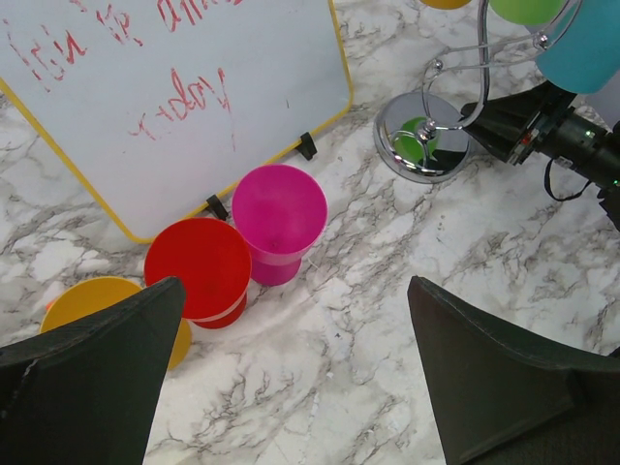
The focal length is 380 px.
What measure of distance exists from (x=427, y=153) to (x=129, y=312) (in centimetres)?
50.7

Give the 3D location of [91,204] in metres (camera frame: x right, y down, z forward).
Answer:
(-0.276, -0.040, 0.469)

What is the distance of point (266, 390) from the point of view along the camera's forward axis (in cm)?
43.3

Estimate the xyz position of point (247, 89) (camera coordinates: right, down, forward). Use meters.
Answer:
(-0.076, -0.170, 0.437)

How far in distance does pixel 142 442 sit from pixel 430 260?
0.453 metres

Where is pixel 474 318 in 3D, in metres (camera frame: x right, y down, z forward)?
(0.042, 0.021, 0.100)

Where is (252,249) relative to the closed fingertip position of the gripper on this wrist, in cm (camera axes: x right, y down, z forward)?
(-4.5, -0.9, 17.2)

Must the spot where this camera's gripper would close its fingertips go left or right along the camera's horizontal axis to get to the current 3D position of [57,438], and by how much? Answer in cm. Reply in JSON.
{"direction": "left", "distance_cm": 4.5}

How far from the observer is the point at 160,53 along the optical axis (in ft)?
1.207

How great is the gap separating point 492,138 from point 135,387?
1.699 feet

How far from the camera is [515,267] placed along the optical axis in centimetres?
52.9

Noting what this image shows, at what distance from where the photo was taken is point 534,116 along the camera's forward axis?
448 millimetres

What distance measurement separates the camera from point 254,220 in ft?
1.298

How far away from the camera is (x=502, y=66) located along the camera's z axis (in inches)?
25.40

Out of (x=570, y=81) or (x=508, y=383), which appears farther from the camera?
(x=570, y=81)

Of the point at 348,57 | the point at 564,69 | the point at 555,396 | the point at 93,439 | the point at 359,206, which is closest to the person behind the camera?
the point at 555,396

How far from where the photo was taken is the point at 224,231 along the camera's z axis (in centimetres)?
32.2

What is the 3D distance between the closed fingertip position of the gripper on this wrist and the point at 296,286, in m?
0.330

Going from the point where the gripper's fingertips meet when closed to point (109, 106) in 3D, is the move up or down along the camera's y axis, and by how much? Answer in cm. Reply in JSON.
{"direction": "up", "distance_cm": 14.4}

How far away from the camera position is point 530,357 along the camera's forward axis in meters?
0.071

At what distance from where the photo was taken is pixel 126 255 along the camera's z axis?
0.457 metres

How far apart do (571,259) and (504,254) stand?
4.22 inches

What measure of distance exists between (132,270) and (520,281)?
51.0cm

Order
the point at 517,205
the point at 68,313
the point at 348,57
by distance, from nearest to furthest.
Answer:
the point at 68,313 → the point at 517,205 → the point at 348,57

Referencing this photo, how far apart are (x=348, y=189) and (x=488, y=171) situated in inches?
8.84

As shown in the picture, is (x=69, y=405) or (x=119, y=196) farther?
(x=119, y=196)

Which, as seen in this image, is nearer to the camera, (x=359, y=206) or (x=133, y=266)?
(x=133, y=266)
